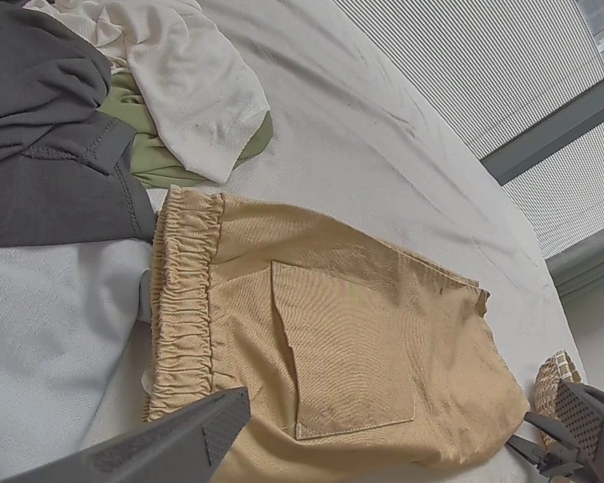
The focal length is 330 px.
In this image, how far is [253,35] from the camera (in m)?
0.420

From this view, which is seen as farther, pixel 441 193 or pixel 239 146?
pixel 441 193

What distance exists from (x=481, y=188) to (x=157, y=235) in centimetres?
97.7

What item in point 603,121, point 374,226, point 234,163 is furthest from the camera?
point 603,121

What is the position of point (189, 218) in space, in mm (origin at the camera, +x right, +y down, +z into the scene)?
(-63, -12, 185)

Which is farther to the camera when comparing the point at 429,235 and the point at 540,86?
the point at 540,86

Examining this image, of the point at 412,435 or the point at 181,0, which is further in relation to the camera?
the point at 181,0

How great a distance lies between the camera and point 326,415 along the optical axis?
0.182 metres

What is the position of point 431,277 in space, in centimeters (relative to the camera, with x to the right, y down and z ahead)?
(16.0, 4.6, 38.9)

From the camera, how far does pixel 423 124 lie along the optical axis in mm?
821

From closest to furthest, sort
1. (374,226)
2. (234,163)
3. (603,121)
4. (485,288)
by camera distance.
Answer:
(234,163) < (374,226) < (485,288) < (603,121)

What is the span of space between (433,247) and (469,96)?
989mm

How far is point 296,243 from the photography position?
249 mm

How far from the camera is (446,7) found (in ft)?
2.974

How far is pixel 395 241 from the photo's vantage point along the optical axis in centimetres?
41.3

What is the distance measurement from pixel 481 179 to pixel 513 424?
35.15 inches

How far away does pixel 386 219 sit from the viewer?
0.426 metres

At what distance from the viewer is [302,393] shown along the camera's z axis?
0.592 feet

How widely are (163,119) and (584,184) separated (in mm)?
1705

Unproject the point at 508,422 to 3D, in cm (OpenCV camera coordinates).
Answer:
(24.4, 23.6, 32.8)

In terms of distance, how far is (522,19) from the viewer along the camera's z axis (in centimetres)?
85.7

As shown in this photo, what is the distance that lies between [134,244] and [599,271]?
6.970 ft

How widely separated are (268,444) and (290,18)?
2.091ft
